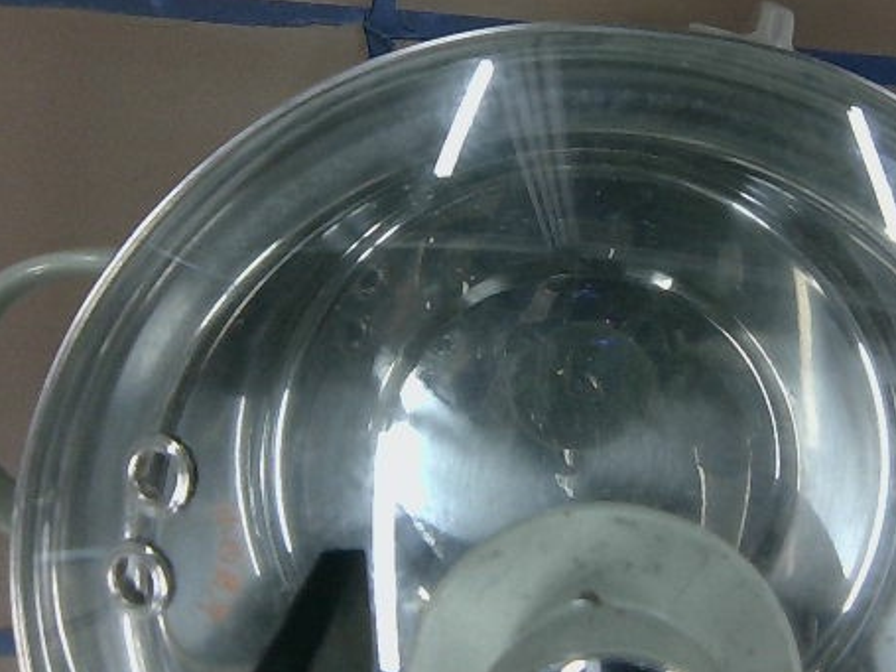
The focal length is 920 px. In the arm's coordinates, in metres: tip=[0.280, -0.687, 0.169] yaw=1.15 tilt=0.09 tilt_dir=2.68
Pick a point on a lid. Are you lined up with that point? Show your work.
Lid: pixel (520, 272)
Where the gripper would land: (635, 566)
Error right in the image ≈ -0.023 m
Error up in the image ≈ 0.048 m
Image right, in the arm's axes = (cos(yaw), sin(yaw)) = (cos(1.15), sin(1.15)) = (0.408, 0.913)
Image up, in the arm's axes = (-sin(yaw), cos(yaw)) = (-0.913, 0.408)
Move = error right × image right + error up × image up = -0.023 × (0.408, 0.913) + 0.048 × (-0.913, 0.408) = (-0.053, -0.001) m
New position = tip + move = (0.280, -0.687) + (-0.053, -0.001) = (0.227, -0.688) m
Distance to move = √((-0.053)² + (-0.001)²) = 0.053 m
Lined up (within 0.02 m)? 0.053 ≥ 0.02, so no
